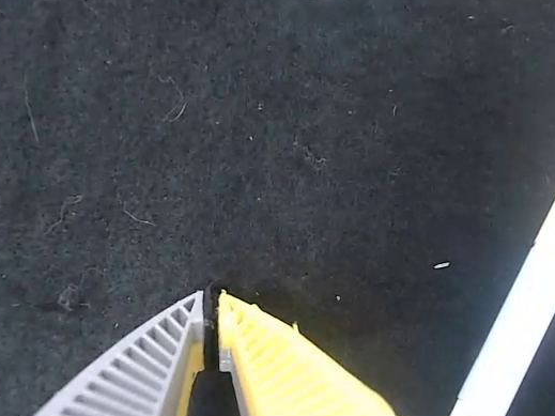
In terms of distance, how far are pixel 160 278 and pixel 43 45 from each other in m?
0.081

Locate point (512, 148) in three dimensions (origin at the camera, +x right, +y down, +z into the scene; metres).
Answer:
(0.070, -0.018, 0.148)

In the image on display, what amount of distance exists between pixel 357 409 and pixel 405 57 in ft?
0.347

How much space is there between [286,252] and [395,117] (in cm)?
5.3

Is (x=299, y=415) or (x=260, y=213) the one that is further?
(x=260, y=213)

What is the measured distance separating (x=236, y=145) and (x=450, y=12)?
77 mm

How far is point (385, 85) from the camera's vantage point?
150 millimetres

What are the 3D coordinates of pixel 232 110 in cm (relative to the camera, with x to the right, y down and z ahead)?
(-1.4, -3.0, 15.0)

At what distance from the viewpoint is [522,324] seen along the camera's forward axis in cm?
14.1

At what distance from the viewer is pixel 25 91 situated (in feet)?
0.492

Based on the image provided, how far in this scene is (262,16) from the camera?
0.499ft

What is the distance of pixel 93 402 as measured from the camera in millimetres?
89

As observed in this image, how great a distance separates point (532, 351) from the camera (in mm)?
139

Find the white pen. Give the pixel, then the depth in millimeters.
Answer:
(542, 291), 141 millimeters

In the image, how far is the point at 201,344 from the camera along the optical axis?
122 mm

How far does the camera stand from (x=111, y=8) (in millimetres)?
152

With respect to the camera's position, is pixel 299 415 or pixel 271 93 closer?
pixel 299 415
